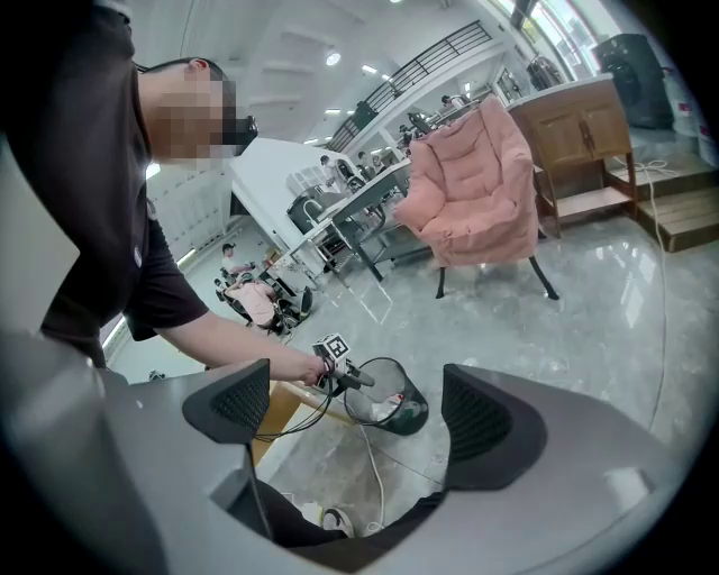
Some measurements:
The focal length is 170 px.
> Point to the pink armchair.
x=471, y=192
